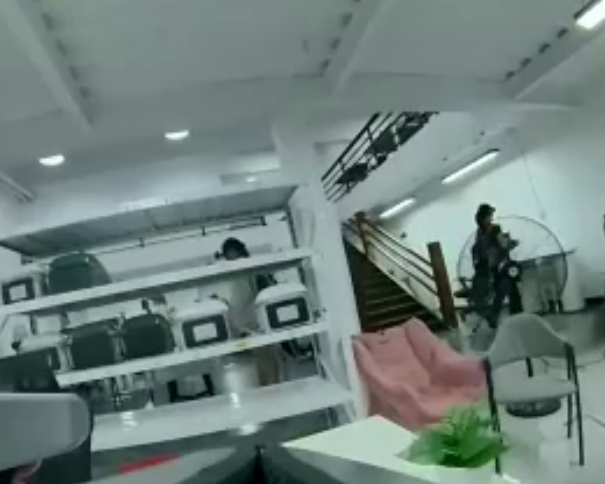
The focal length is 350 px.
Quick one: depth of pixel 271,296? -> Estimated at 191.8cm.
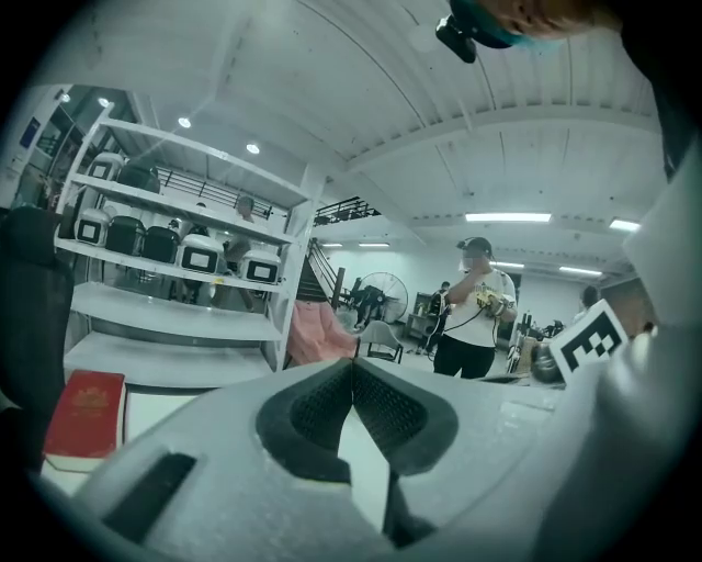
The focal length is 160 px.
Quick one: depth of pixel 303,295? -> Estimated at 488.2cm.
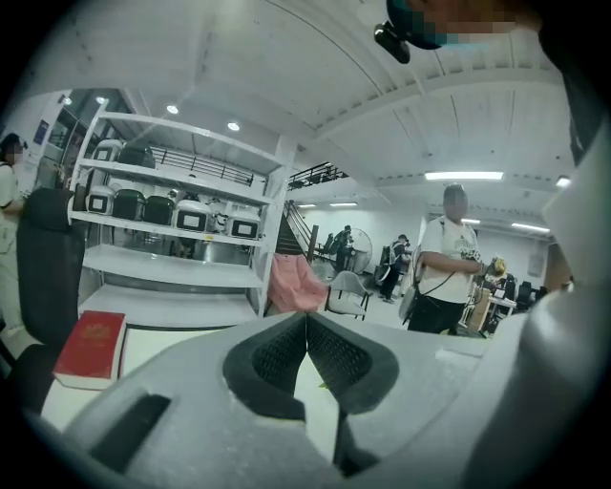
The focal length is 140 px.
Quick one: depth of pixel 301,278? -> Estimated at 204.7cm.
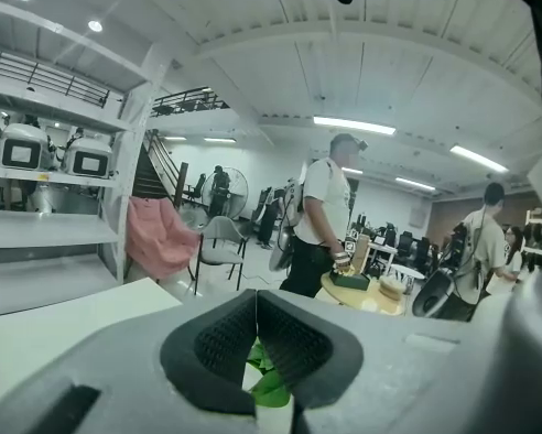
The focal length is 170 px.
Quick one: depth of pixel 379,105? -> Estimated at 201.8cm.
